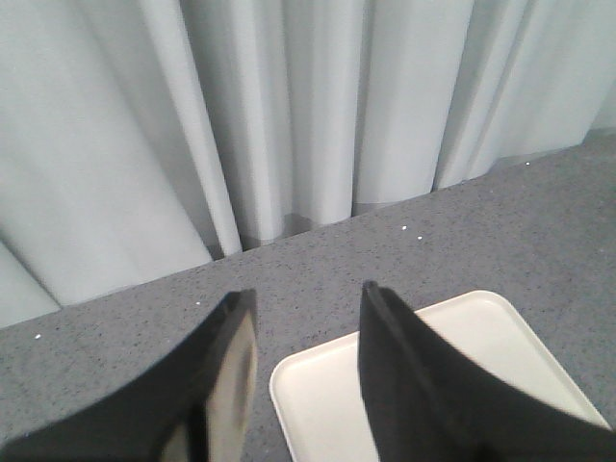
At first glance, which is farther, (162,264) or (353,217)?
(353,217)

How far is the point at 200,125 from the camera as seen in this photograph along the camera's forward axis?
0.492 m

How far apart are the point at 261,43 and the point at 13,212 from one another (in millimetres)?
305

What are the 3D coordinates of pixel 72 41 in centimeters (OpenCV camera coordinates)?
(-19.1, -13.6, 38.5)

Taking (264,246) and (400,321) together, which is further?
(264,246)

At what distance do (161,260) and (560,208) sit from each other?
570mm

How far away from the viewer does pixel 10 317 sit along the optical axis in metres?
0.562

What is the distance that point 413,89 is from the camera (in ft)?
1.924

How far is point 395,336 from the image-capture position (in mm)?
92

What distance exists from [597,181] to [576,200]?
63 millimetres

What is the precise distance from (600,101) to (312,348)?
598 mm

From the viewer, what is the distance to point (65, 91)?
40.6 centimetres

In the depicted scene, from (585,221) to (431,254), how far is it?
23.5cm

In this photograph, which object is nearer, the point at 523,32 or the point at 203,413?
the point at 203,413

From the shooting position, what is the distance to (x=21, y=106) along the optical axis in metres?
0.409

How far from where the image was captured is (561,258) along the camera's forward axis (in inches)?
24.96

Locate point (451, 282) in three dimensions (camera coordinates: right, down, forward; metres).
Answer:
(0.184, 0.094, 0.609)

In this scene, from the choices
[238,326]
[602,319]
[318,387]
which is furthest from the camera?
[602,319]

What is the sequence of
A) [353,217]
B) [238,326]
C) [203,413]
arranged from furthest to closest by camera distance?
1. [353,217]
2. [238,326]
3. [203,413]

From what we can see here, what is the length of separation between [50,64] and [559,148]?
762mm

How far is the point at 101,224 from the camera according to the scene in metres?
0.527

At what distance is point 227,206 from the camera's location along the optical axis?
0.592 metres

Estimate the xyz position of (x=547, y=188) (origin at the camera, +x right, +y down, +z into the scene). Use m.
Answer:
(0.366, -0.033, 0.729)
